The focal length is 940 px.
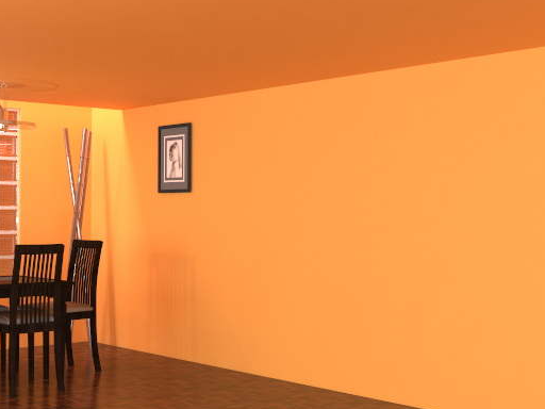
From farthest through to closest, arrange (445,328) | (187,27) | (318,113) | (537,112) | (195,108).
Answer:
(195,108), (318,113), (445,328), (537,112), (187,27)

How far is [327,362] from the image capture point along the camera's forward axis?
5.23 meters

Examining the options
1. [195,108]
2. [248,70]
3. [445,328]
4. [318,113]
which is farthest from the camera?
[195,108]

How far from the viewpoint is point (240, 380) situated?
215 inches

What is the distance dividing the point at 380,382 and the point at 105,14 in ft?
8.11

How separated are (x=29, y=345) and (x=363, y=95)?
2.37 m

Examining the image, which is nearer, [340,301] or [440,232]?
[440,232]

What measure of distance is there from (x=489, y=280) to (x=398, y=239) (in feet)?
1.89

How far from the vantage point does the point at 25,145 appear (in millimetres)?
6743

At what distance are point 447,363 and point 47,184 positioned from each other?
11.4 ft

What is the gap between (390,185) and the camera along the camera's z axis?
4.90 metres

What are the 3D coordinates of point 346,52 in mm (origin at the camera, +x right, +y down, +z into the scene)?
(341, -703, 4392)

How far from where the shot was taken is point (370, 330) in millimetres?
4992

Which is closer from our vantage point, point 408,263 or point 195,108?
point 408,263

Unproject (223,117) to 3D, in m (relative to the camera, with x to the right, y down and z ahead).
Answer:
(-0.31, -0.55, 5.93)

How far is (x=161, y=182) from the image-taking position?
21.0 ft

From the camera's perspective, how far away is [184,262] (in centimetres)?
622

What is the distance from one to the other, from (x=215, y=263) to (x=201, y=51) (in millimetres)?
1954

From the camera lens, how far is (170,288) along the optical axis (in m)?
6.33

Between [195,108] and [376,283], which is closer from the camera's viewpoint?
[376,283]

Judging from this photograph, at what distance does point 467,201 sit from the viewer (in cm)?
454

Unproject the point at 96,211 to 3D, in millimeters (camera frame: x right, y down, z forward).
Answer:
(-1325, 52, 7052)

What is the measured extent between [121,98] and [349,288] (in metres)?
2.06
